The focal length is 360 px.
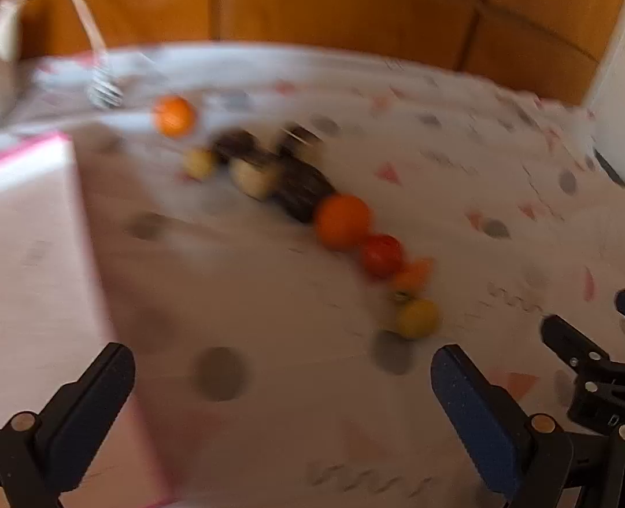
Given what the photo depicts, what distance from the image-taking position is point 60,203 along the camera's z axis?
23.0 centimetres

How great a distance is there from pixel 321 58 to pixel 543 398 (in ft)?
1.52

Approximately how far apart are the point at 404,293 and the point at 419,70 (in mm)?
411

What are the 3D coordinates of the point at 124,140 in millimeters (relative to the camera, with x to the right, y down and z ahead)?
(-175, -106, 288)

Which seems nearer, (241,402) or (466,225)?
(241,402)

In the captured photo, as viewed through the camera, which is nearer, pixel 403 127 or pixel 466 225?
pixel 466 225

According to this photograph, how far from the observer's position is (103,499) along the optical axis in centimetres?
12.3

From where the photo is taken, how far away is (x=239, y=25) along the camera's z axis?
401 millimetres

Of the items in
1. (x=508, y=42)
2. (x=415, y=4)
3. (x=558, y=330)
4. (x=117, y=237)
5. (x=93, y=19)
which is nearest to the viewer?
(x=558, y=330)

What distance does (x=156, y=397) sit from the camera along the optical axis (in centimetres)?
16.5

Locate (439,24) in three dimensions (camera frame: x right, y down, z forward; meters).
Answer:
(0.203, -0.347, 0.438)

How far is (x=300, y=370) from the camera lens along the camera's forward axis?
195mm

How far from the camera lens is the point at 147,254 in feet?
0.72

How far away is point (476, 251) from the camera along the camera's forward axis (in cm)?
28.6

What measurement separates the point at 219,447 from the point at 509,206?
347mm

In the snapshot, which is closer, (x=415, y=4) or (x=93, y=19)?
(x=93, y=19)

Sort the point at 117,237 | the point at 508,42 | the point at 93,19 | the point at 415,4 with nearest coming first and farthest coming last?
the point at 117,237 → the point at 93,19 → the point at 415,4 → the point at 508,42

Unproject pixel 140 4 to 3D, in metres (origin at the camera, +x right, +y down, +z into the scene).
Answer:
(-0.218, -0.325, 0.338)

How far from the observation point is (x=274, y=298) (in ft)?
0.72

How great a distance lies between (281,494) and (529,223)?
1.106ft

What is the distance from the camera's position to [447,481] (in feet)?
0.53

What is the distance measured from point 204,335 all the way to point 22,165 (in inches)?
9.10

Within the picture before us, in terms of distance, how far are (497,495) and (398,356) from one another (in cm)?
11.6
